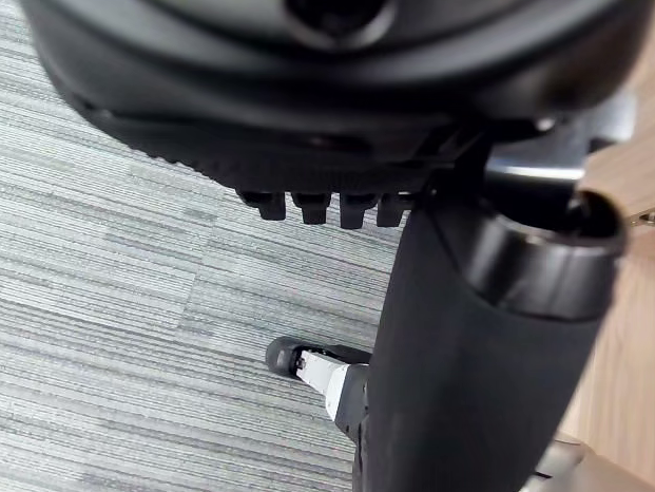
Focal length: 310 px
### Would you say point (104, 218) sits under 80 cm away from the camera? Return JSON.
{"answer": true}

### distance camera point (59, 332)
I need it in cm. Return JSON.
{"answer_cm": 45.7}

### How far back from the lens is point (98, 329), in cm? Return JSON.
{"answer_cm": 46.2}

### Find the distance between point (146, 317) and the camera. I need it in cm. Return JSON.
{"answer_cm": 47.0}

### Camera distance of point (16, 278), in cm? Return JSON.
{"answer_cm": 46.6}

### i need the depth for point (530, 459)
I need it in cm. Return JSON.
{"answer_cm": 5.7}

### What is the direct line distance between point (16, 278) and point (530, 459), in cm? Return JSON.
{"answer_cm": 63.6}

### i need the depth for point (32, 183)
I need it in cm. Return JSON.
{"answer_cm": 49.3}

